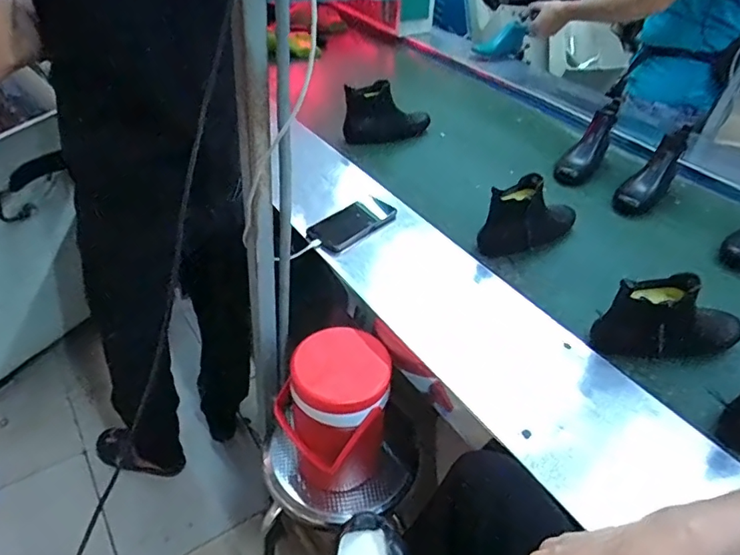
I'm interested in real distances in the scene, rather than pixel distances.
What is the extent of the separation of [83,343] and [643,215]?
5.211 ft

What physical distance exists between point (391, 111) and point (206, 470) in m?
1.059

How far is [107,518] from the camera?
49.21 inches

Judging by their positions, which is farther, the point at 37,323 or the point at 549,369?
the point at 37,323

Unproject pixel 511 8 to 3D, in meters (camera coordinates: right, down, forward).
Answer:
(0.589, -1.118, 2.113)

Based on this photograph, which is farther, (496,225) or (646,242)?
(646,242)

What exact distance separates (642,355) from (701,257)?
421 mm

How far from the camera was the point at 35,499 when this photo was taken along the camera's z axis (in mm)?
1350

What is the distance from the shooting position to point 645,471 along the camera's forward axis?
606mm

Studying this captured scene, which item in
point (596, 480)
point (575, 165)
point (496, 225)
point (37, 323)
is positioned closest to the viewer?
point (596, 480)

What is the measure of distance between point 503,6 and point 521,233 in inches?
65.74

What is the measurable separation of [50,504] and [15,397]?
0.347 m

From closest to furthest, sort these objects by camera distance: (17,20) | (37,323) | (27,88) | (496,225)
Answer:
(17,20) → (496,225) → (27,88) → (37,323)

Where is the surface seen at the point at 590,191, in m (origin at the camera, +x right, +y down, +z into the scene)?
(0.473, -0.185, 1.092)

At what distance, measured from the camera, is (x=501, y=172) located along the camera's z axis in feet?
4.173

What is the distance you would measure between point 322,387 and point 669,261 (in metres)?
0.799

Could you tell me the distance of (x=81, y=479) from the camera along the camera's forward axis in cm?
139.2

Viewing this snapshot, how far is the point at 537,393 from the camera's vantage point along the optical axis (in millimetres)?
685

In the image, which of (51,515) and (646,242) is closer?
(646,242)

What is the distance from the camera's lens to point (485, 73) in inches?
71.36

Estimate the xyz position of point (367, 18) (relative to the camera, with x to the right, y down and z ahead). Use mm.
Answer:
(-10, -1078, 2115)

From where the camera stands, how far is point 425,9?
6.730 feet

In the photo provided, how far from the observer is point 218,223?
1073 millimetres
